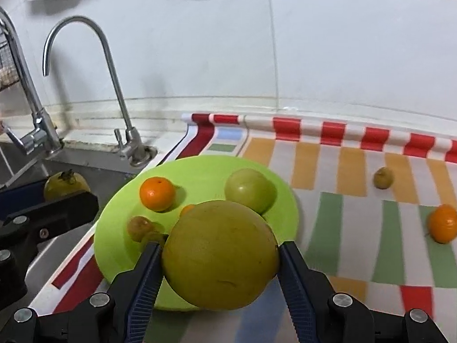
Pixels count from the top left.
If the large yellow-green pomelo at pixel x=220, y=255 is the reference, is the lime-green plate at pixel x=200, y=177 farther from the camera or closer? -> farther
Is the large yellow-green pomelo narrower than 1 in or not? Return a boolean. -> false
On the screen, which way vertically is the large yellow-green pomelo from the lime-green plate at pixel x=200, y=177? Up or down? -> down
